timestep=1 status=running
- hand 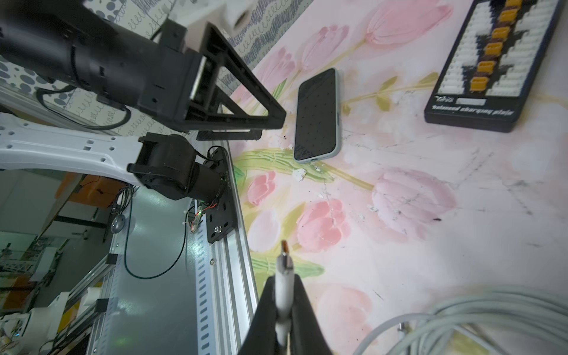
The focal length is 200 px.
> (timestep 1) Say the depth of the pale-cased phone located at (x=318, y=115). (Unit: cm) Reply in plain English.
From where the picture was taken, the pale-cased phone located at (x=318, y=115) is about 31.0 cm away.
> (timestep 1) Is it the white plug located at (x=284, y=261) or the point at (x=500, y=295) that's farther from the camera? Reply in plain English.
From the camera's viewpoint, the farther of the white plug located at (x=284, y=261) and the point at (x=500, y=295) is the point at (x=500, y=295).
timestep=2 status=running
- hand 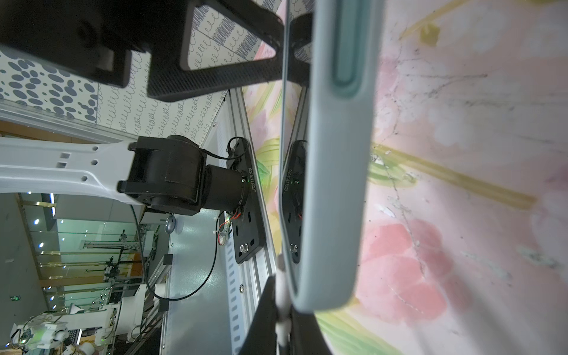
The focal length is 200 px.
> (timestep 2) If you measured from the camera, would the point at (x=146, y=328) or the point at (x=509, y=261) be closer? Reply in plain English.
Of the point at (x=146, y=328) and the point at (x=509, y=261), nearest the camera position is the point at (x=509, y=261).
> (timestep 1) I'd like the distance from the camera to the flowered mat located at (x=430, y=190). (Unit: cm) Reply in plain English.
The estimated depth of the flowered mat located at (x=430, y=190) from the camera is 19.7 cm.
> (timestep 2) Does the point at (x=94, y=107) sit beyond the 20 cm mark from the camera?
yes
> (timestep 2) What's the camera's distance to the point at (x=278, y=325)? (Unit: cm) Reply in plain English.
Measured from the camera, the point at (x=278, y=325) is 7.0 cm away.
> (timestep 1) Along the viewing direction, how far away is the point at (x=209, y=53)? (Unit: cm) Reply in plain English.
Looking through the camera, the point at (x=209, y=53) is about 14.0 cm away.
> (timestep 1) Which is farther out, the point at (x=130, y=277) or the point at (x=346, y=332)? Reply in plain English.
Checking the point at (x=130, y=277) against the point at (x=346, y=332), the farther from the camera turns out to be the point at (x=130, y=277).
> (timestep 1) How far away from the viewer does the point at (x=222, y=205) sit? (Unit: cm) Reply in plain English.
The point at (x=222, y=205) is at a depth of 38.0 cm.
